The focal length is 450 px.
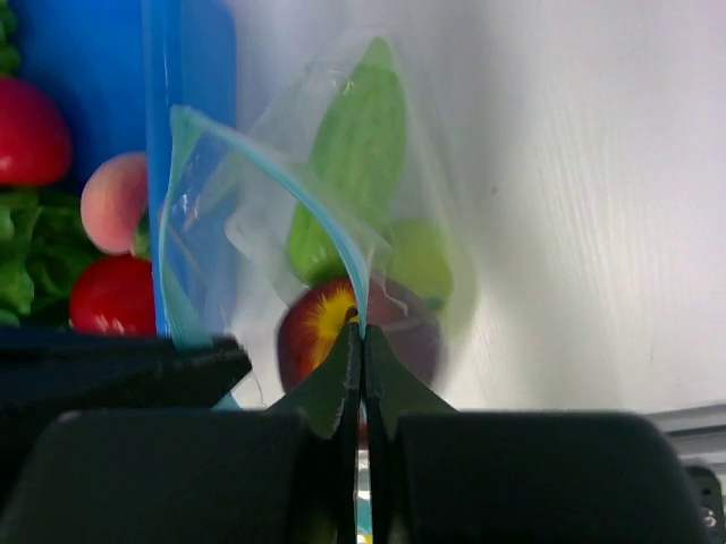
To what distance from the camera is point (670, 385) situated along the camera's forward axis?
1.048 feet

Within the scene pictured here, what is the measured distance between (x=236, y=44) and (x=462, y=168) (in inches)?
7.01

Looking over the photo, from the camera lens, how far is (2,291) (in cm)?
29.4

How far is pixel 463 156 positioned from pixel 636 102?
10.9cm

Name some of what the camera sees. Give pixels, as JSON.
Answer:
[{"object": "green apple", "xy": [422, 261]}, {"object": "green pepper", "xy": [352, 159]}, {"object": "zipper", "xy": [284, 181]}]

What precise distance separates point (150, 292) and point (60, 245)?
0.295ft

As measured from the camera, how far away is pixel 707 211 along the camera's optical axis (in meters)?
0.281

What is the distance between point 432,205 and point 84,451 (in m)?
0.294

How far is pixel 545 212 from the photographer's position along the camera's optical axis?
0.300 meters

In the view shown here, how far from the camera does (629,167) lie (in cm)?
28.2

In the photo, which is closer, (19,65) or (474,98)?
(474,98)

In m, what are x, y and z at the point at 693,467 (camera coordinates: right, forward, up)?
(0.247, 0.333, -0.145)

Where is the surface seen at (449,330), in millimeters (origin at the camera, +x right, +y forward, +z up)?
(62, 337, -41)

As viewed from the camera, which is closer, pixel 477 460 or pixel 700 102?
pixel 477 460

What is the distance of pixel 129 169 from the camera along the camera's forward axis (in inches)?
10.92

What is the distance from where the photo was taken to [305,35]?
0.970 feet

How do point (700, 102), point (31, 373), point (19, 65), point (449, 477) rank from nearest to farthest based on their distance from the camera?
point (449, 477)
point (31, 373)
point (700, 102)
point (19, 65)

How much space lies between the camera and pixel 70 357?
122 mm
